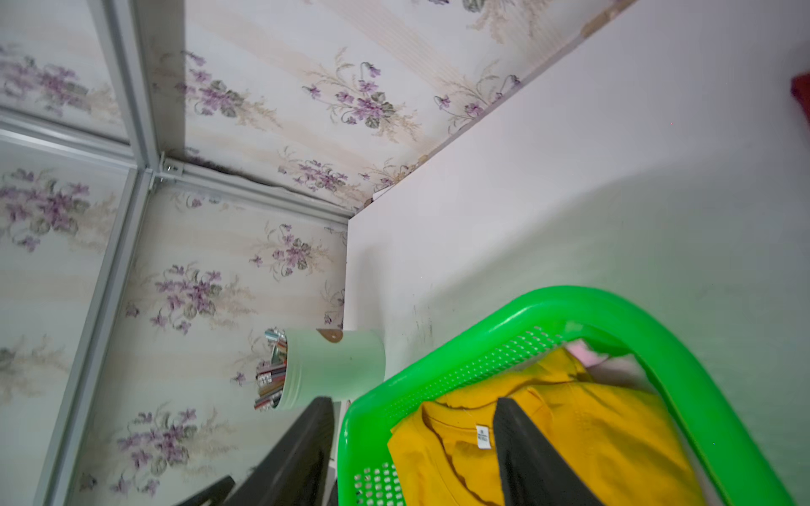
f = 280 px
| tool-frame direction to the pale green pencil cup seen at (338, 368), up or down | Down |
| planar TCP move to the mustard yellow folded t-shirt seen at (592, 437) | 12.3 cm to the right and 10.1 cm down |
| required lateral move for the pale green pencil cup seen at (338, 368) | Left |
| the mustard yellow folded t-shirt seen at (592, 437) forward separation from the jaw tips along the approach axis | 5.6 cm |
